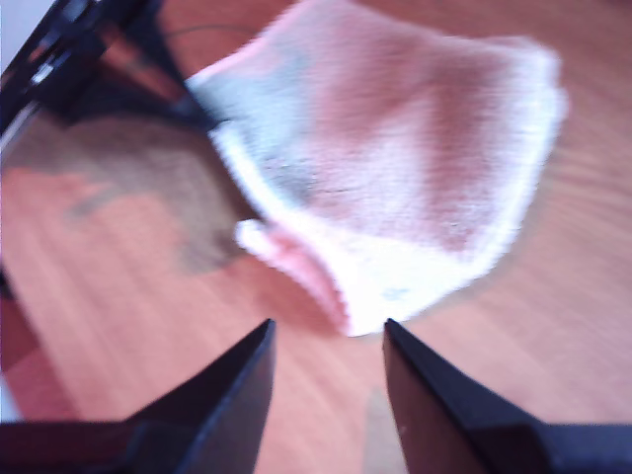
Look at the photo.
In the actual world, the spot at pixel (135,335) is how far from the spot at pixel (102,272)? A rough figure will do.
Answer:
~5 centimeters
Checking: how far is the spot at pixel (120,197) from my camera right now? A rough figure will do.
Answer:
~27 centimeters
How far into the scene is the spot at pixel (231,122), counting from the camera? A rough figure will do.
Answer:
~27 centimeters
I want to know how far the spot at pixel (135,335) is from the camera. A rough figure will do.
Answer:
~23 centimeters
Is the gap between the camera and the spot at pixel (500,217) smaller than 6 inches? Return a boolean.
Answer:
false
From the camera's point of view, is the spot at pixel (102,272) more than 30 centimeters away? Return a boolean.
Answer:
false
